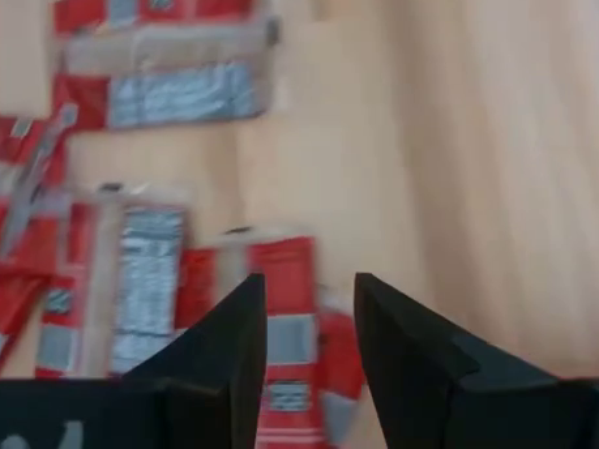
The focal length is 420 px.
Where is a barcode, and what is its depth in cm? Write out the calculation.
Pixel: (291, 329)
Opposite edges: (291, 316), (291, 363)
Apparent size = 363 − 316 = 47 px
Physical size ≈ 2.7 cm
Distance = focal length × physical size ÷ apparent size = 420 × 2.7 ÷ 47 = 24.1 cm
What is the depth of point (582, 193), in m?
0.259
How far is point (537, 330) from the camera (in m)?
0.254
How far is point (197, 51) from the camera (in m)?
0.307
